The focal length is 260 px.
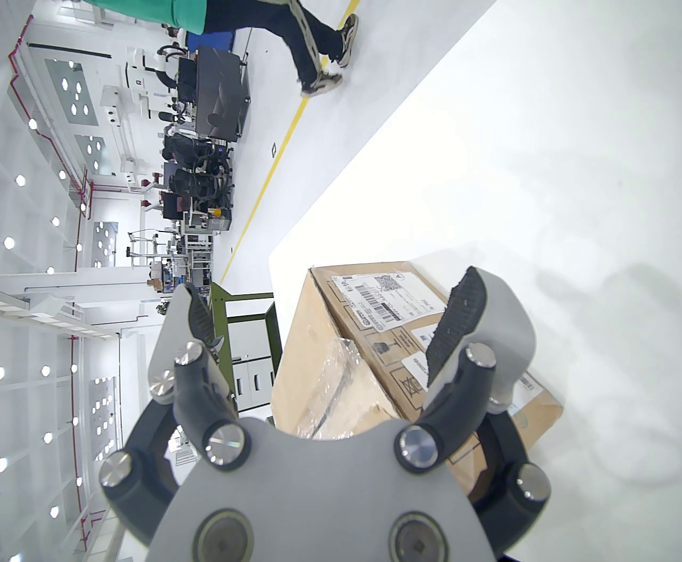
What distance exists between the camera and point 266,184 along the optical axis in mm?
2863

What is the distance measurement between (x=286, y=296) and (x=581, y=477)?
71.2cm

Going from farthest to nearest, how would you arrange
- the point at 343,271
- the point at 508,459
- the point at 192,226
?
the point at 192,226 → the point at 343,271 → the point at 508,459

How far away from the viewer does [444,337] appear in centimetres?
9.3

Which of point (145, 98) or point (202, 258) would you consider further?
point (202, 258)

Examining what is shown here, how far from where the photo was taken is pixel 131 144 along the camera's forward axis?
548.7 cm

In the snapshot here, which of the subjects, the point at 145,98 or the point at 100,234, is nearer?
the point at 145,98

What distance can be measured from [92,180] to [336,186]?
8368 millimetres

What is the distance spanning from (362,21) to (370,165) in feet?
4.896

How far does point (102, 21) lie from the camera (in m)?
3.910

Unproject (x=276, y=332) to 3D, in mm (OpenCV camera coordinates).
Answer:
(-296, 348, 1413)

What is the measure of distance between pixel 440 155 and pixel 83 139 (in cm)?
832.3

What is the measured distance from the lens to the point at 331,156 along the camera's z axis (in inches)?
65.45

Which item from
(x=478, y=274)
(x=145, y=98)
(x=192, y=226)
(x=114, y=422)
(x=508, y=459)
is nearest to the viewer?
(x=508, y=459)

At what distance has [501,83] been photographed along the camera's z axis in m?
0.240

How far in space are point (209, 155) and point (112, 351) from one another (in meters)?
5.559

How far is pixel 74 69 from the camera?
452.3cm

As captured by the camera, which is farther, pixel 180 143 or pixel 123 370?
pixel 123 370

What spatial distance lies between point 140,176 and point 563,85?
7.767m

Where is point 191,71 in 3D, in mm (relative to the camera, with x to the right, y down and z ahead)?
(-1846, -2681, 3255)

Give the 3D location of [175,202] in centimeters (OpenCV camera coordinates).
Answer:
(-285.9, -125.4, 466.2)

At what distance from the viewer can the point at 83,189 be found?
600.7 centimetres

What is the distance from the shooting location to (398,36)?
1100 mm
